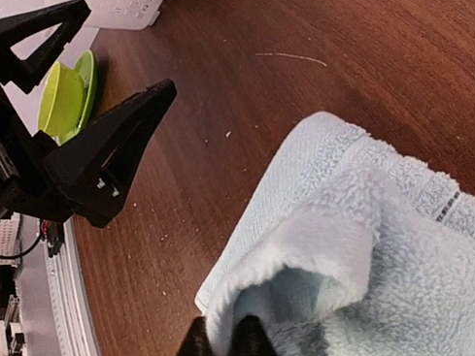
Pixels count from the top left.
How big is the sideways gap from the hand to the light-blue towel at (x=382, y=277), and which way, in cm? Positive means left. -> -5.6
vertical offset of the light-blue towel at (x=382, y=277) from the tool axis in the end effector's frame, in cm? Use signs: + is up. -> +0.5
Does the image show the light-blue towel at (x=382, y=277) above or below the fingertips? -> above
